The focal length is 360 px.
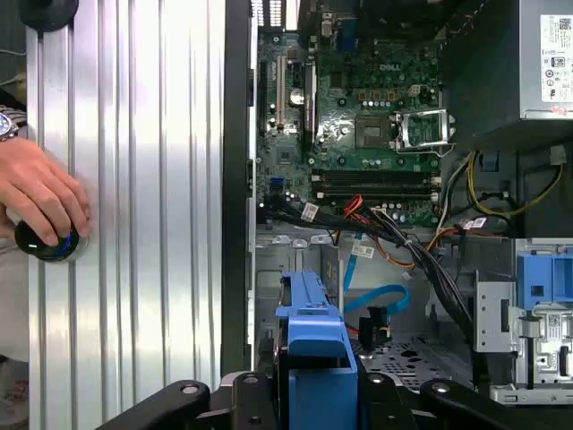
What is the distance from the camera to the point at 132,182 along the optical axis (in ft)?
1.51

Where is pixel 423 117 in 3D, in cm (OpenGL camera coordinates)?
(17.8, 12.9, -45.0)

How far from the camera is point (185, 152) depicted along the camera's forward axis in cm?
46.2

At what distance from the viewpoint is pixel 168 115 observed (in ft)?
1.52

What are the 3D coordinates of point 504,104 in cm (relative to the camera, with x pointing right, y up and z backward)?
(20.8, 10.8, -33.2)

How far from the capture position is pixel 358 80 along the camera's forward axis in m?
0.45

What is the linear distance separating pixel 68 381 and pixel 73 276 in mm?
135

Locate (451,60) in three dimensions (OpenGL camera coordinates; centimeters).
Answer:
(20.6, 19.5, -43.4)

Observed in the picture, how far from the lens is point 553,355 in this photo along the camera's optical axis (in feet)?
1.01

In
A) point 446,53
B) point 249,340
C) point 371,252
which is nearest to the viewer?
point 249,340

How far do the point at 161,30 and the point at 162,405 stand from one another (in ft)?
1.61

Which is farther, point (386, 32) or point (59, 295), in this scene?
point (59, 295)

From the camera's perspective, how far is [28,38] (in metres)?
0.46

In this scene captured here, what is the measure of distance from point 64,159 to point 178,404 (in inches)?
18.08

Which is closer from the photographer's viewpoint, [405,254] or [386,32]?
[386,32]

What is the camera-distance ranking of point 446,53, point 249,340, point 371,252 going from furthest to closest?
point 446,53, point 371,252, point 249,340

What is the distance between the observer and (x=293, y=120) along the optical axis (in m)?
0.45

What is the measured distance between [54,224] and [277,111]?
296 mm

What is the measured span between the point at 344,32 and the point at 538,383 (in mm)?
419

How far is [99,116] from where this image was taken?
0.46 metres

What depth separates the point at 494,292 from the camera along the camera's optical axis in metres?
0.30

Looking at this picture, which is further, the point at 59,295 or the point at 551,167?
the point at 59,295

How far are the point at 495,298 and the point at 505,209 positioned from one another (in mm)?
203
